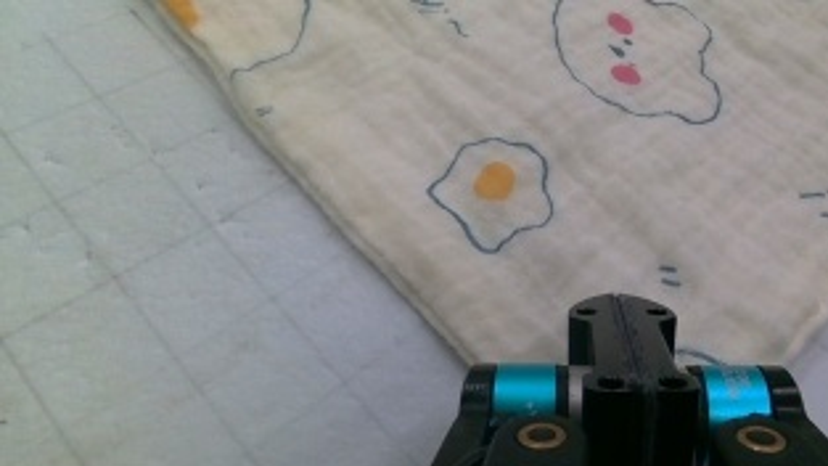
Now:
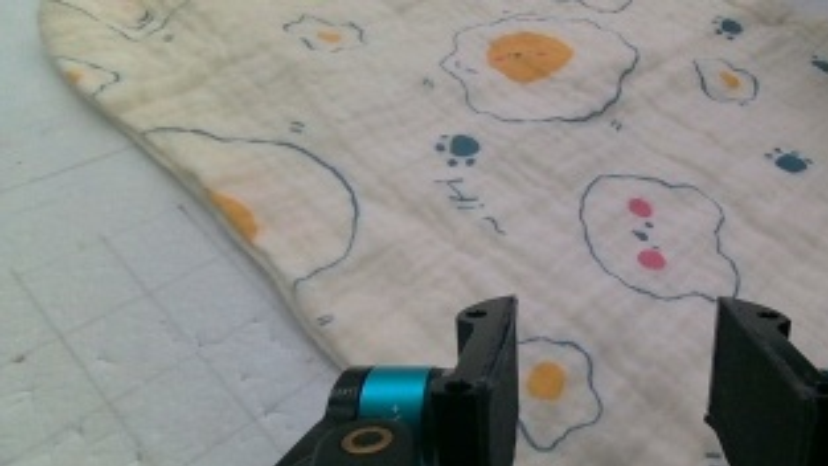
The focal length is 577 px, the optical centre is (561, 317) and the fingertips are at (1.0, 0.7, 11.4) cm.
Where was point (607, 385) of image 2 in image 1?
[561, 190]
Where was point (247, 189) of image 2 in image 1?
out of view
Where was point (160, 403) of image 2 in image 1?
[110, 205]
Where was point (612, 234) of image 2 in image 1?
[586, 43]
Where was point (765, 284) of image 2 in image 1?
[749, 108]
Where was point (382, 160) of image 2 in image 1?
out of view
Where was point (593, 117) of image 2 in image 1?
out of view
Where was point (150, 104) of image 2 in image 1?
out of view
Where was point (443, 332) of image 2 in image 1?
[391, 137]
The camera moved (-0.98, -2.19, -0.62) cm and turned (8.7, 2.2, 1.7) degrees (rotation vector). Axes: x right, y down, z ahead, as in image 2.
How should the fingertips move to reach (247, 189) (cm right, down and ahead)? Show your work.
In image 1: out of view, so can't triangulate
Depth by eye ≈ 16.7 cm
Right of the camera = (x - centre x) · depth / focal length = (247 - 561) · 16.7 / 577 = -9.1 cm
Down from the camera = (y - centre y) · depth / focal length = (189 - 317) · 16.7 / 577 = -3.7 cm
From the fingertips = (right, down, depth) - fingertips = (-9.1, -3.7, 16.7) - (1.0, 0.7, 11.4) = (-10.1, -4.4, 5.3) cm
Would closing now pinch that exact spot? no
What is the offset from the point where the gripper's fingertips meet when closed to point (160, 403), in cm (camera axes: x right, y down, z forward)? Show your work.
In image 1: (110, 205)
Lens distortion: small
Without the rotation = (110, 205) rotated by (-8.7, -2.2, -1.7) degrees = (79, 306)
Parallax in y = 306 - 403 = -97 px
Pixels from centre = 306 - 317 = -11 px
Depth = (focal length · move down - pixels from centre · move ahead) / parallax = (577 · (-2.19) - (-11) · (-0.62)) / (-97) = (-1263.63 - 6.82) / (-97) = -1270.45 / (-97) = 13.1 cm
Right of the camera = (x - centre x) · depth / focal length = (160 - 561) · 13.1 / 577 = -9.1 cm
Down from the camera = (y - centre y) · depth / focal length = (403 - 317) · 13.1 / 577 = 2.0 cm
From the fingertips = (right, down, depth) - fingertips = (-9.1, 2.0, 13.1) - (1.0, 0.7, 11.4) = (-10.1, 1.3, 1.7) cm
Would closing now pinch that exact spot? no
